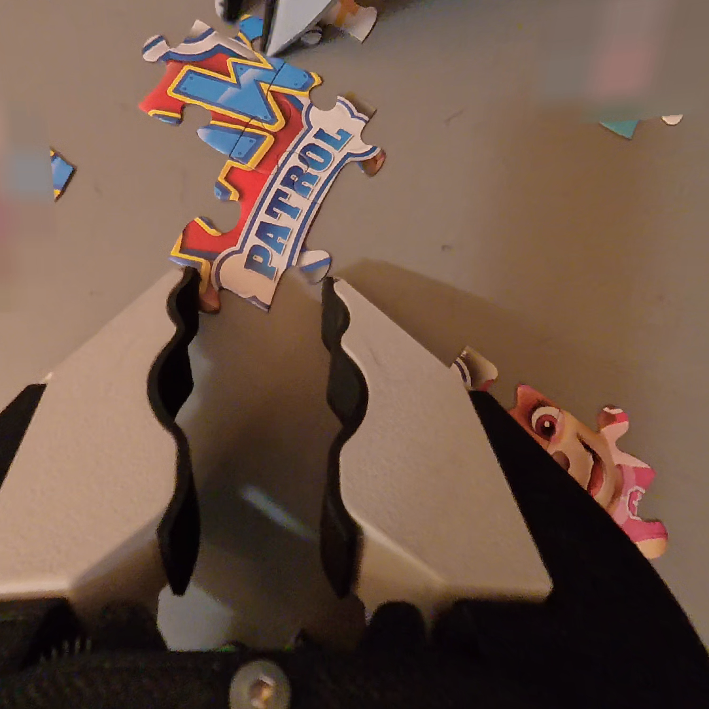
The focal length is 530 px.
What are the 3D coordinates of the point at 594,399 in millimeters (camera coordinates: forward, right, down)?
(173, 69, 13)

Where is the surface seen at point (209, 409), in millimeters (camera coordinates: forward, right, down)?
(142, -42, 15)

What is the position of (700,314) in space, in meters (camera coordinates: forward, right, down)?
(0.188, 0.106, -0.013)

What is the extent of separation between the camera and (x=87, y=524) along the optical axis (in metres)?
0.066

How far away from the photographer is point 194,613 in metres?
0.132

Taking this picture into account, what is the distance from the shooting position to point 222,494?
13.9 centimetres

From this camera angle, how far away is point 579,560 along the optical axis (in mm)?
73

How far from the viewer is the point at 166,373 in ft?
0.310

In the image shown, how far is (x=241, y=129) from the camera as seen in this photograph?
0.159 metres

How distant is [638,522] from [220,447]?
0.121 metres

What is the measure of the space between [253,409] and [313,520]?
0.034 metres

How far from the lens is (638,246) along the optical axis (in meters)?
0.188

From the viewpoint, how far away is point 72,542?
0.208 ft

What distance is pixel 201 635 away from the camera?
0.131 meters
